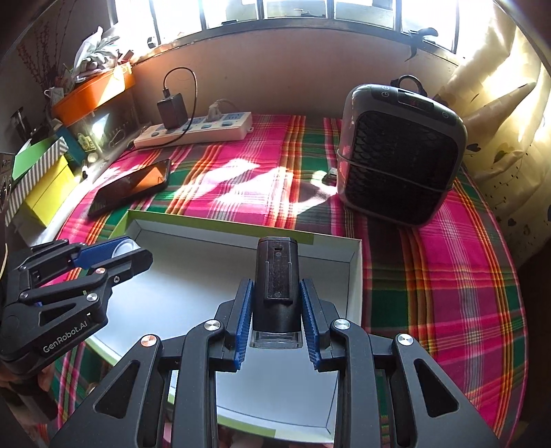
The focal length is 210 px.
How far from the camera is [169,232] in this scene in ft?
0.686

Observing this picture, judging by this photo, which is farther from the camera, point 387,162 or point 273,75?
point 273,75

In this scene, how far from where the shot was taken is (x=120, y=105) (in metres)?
0.381

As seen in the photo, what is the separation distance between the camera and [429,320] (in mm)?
139

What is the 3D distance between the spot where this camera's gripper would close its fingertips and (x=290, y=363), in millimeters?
62

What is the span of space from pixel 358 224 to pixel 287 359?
0.484ft

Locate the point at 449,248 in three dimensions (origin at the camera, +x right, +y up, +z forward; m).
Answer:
(0.200, -0.020, 0.181)

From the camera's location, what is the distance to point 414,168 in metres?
0.144

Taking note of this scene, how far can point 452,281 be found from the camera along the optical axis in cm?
15.7

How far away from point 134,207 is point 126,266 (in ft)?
0.575

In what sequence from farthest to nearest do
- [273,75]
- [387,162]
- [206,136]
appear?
[273,75]
[206,136]
[387,162]

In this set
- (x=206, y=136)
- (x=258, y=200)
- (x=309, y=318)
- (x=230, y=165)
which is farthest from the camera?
(x=206, y=136)

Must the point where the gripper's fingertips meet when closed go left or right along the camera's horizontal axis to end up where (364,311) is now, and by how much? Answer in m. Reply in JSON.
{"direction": "right", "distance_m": 0.074}

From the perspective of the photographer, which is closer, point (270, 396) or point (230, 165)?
point (270, 396)

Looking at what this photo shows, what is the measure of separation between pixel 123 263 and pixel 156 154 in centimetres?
31.1

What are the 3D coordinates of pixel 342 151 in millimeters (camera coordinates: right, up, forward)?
(64, 74, 180)

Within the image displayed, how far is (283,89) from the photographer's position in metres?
0.384

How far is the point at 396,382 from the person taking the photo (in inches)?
1.90

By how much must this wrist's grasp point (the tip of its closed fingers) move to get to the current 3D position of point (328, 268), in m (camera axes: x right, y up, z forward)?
(0.046, 0.004, 0.049)

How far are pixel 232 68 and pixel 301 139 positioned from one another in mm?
253

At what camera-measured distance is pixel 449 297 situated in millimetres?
148

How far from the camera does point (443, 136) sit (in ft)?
0.372

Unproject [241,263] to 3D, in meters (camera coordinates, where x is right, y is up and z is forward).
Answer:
(-0.029, -0.029, 0.189)

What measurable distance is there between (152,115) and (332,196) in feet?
1.851

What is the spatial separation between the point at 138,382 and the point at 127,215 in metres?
0.209

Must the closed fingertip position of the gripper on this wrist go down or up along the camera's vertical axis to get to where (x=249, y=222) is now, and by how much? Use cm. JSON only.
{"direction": "up", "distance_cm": 4.6}

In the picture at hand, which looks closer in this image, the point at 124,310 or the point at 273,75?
the point at 124,310
